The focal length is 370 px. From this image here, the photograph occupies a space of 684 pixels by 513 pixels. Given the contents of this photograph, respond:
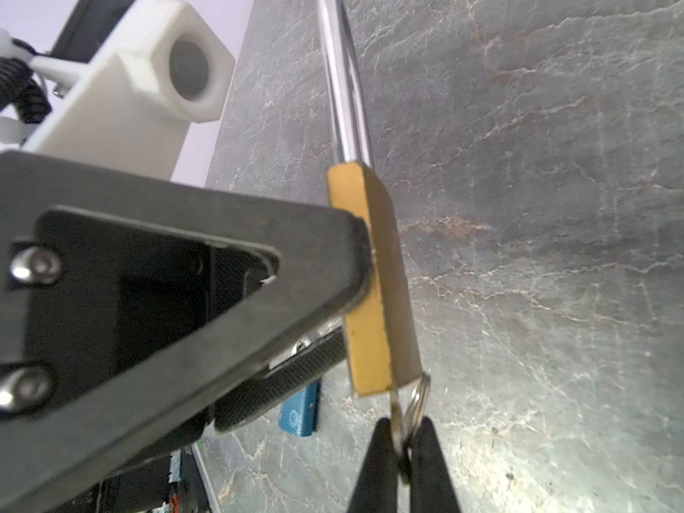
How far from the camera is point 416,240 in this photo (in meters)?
0.223

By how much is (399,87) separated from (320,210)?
0.221 m

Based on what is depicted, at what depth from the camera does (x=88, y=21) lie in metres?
0.139

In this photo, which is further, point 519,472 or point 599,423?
point 519,472

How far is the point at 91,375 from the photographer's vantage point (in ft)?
0.288

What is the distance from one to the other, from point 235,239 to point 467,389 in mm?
145

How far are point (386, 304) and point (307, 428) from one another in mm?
227

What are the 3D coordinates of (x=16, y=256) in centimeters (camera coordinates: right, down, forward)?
(-6.1, 0.0, 8.2)

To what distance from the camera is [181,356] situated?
75 mm

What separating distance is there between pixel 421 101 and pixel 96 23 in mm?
173

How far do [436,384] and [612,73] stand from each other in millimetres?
162

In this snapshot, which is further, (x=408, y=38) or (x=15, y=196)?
(x=408, y=38)

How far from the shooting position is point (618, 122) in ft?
0.440

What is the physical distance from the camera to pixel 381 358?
70mm

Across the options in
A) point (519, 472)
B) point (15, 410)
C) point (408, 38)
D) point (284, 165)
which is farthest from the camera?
point (284, 165)

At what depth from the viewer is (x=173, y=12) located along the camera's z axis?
0.424 feet

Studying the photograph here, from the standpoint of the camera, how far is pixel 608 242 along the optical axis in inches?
5.21

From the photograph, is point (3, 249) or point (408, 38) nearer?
point (3, 249)

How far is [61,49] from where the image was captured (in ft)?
0.455

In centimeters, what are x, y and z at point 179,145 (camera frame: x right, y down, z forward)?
(-6.1, -4.1, 15.4)

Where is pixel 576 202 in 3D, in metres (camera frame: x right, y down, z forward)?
(0.101, -0.021, 0.145)

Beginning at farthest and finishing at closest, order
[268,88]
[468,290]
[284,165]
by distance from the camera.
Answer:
[268,88]
[284,165]
[468,290]

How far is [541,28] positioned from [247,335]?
0.645ft
